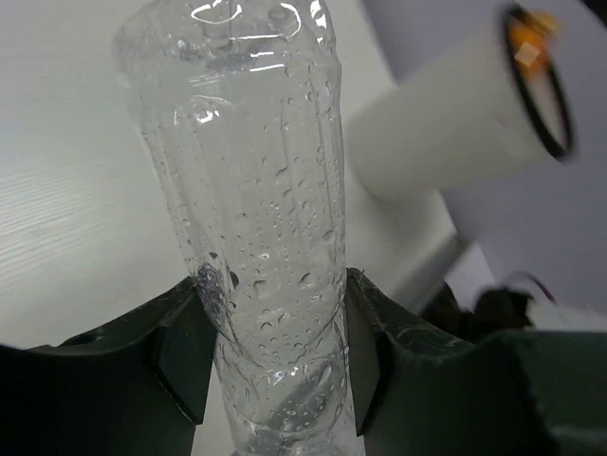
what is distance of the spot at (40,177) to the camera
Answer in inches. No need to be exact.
11 in
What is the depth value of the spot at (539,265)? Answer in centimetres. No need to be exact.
72 cm
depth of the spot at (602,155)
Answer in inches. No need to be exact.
24 in
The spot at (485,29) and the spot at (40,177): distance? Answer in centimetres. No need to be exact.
47 cm
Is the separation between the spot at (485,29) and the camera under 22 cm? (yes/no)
No
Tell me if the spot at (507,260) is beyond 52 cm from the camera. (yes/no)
Yes
